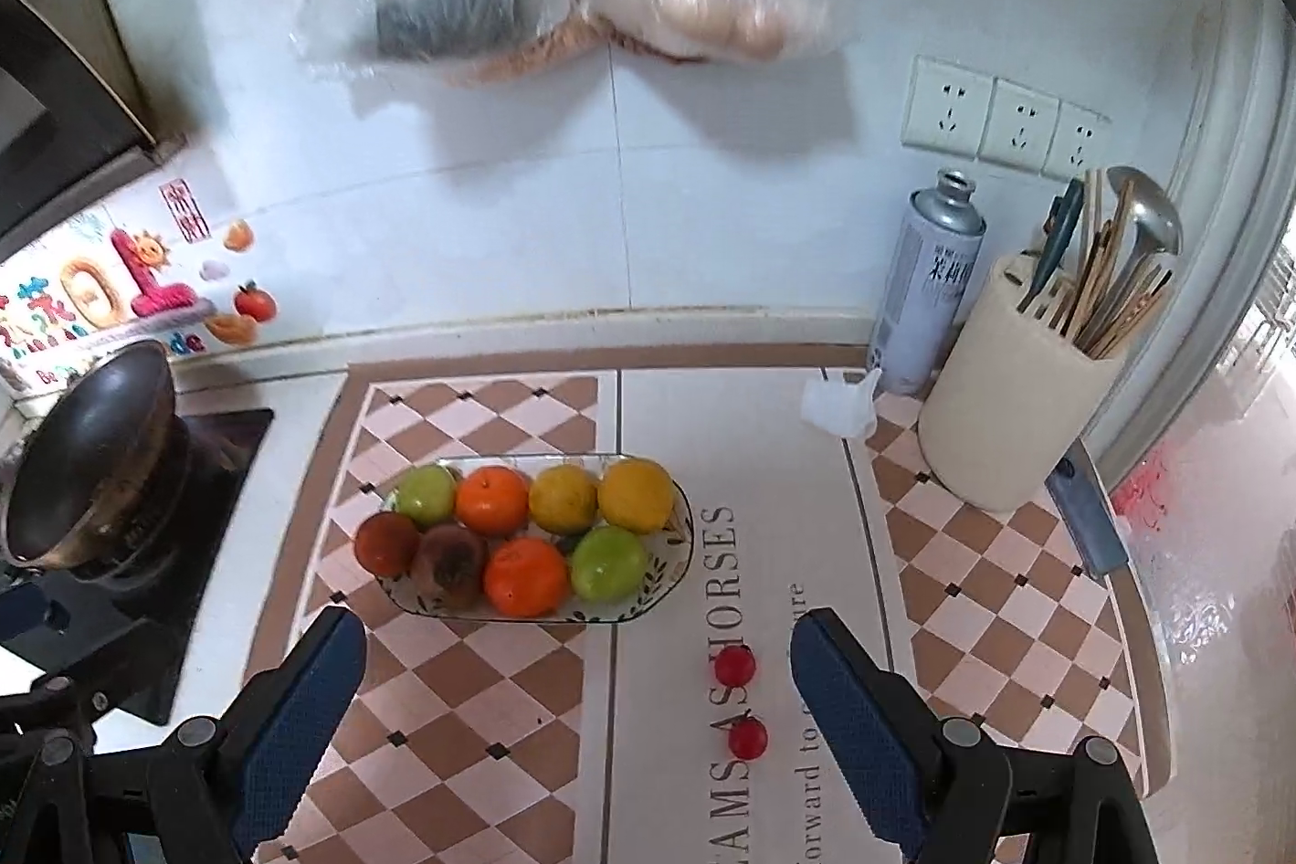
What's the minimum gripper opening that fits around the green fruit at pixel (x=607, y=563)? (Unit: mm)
Roughly 54 mm.
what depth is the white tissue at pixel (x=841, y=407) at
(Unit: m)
About 0.517 m.
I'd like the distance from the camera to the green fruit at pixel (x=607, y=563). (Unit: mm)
Somewhere near 403 mm.
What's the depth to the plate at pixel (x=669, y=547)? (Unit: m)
About 0.448 m.
